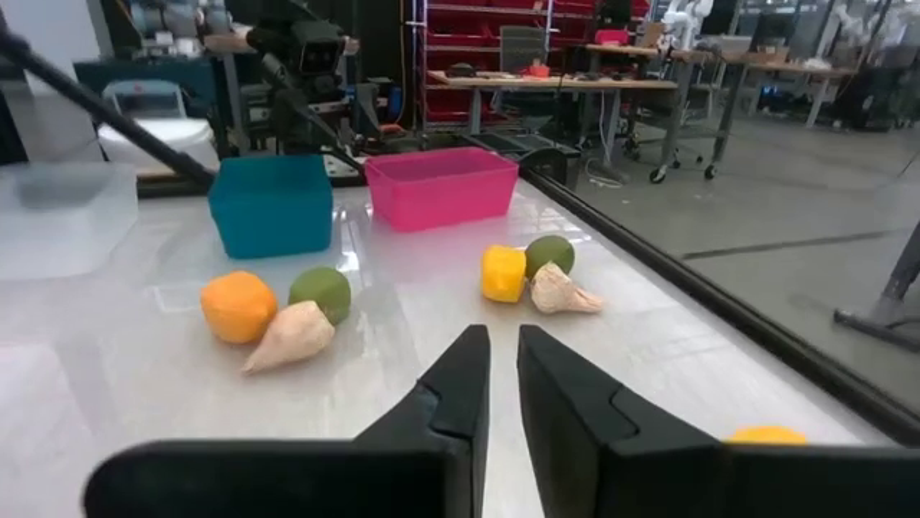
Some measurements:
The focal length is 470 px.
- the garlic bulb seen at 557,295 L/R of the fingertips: right
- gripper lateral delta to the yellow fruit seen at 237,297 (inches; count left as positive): +7.1
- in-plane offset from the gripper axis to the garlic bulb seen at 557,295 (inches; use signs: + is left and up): -2.8, -4.6
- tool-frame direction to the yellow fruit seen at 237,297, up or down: down
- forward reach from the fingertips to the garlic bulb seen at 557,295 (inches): 10.9
